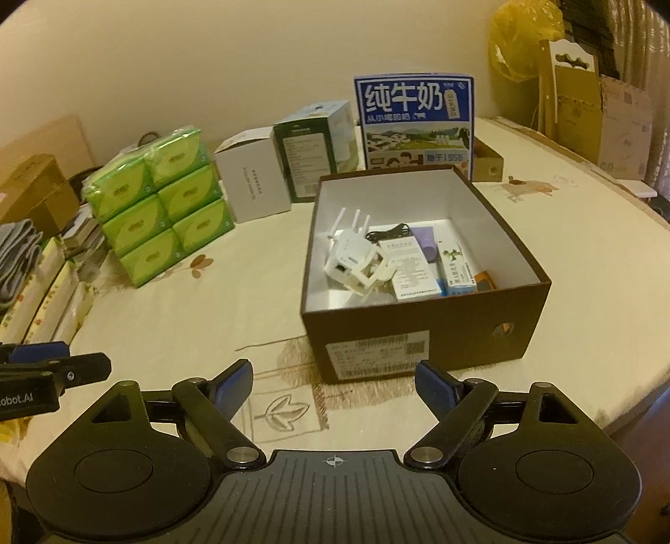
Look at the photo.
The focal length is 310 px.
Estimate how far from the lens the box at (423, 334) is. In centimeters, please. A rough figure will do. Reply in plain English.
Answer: Roughly 29 cm.
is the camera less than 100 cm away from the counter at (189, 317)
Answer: yes
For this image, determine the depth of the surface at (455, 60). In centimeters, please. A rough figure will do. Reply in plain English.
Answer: That's 105 cm.
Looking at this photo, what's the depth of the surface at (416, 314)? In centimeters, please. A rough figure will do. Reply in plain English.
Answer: 27 cm, roughly.
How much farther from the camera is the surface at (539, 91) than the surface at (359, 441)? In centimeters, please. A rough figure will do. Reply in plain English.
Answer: Something like 71 cm.
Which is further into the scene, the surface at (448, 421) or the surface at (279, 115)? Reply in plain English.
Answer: The surface at (279, 115) is further.
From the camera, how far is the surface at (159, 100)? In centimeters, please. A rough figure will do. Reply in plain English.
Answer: I'd say 103 cm.
